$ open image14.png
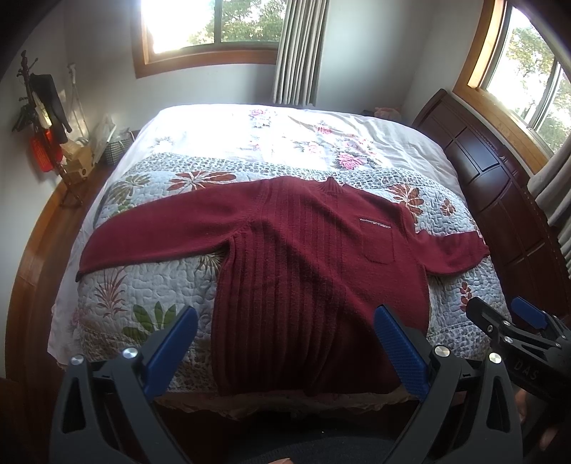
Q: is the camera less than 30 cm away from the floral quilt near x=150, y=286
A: No
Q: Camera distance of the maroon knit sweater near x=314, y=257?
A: ~41.1 cm
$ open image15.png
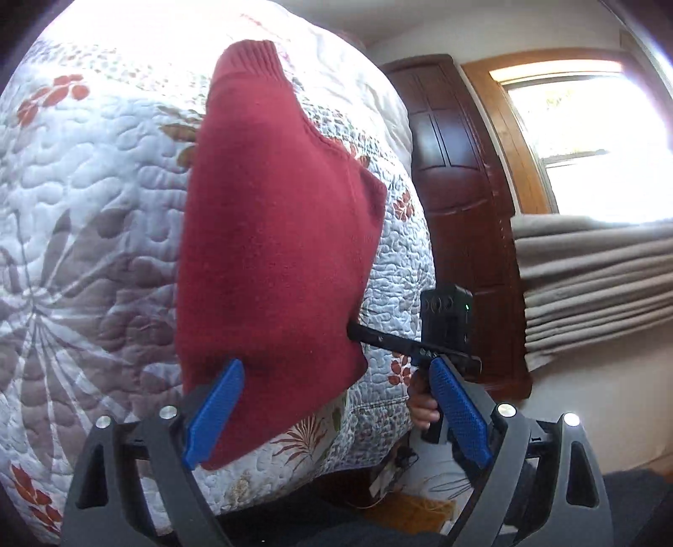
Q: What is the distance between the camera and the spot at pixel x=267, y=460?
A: ~19.3 cm
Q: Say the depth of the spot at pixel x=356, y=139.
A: ~42.0 cm
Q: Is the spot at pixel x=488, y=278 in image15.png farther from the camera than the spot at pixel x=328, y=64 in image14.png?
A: No
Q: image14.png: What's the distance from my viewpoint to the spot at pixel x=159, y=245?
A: ~40.6 cm
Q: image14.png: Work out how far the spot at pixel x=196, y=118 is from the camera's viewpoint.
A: ~110.3 cm
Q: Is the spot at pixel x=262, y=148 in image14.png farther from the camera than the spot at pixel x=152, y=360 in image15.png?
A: Yes
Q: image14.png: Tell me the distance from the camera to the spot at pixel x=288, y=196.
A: ~49.5 cm
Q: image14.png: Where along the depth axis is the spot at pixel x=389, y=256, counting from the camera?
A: ~44.7 cm
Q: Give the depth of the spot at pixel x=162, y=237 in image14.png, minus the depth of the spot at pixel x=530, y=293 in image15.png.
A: -37.9 cm
